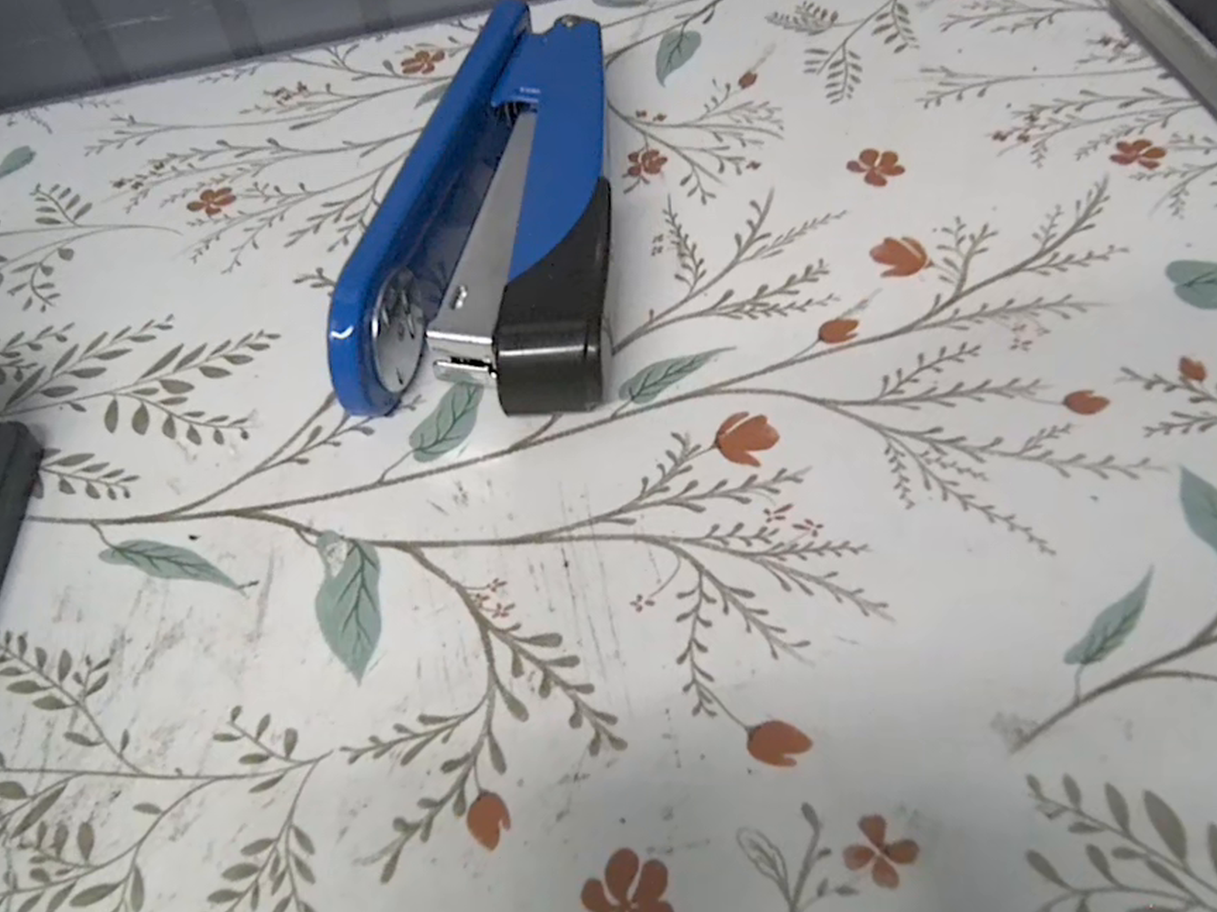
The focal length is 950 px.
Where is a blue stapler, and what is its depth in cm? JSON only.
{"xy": [473, 286], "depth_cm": 23.2}
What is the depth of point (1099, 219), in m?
0.26
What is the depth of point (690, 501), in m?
0.22
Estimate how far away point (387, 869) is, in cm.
17.5
